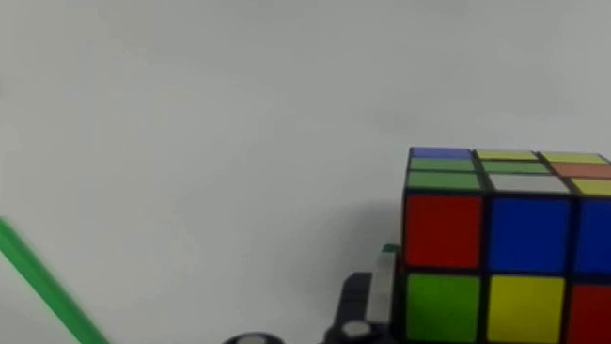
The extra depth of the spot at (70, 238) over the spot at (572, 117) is 65 millimeters.
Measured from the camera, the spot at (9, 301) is 298 millimeters away.
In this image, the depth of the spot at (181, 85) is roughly 247 millimeters.
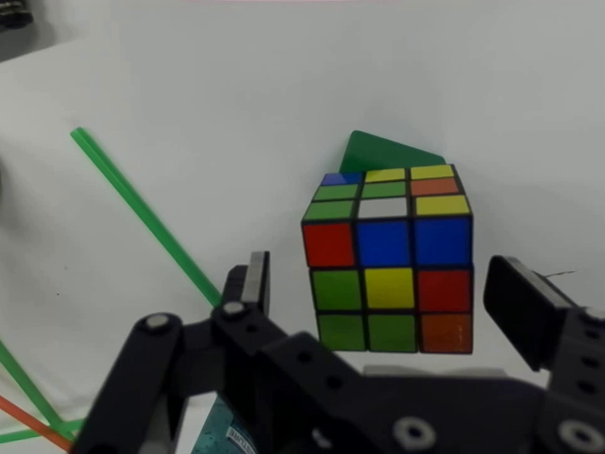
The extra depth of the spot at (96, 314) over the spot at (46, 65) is 76 millimeters.
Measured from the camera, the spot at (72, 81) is 248 millimeters away.
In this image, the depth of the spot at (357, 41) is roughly 214 millimeters.
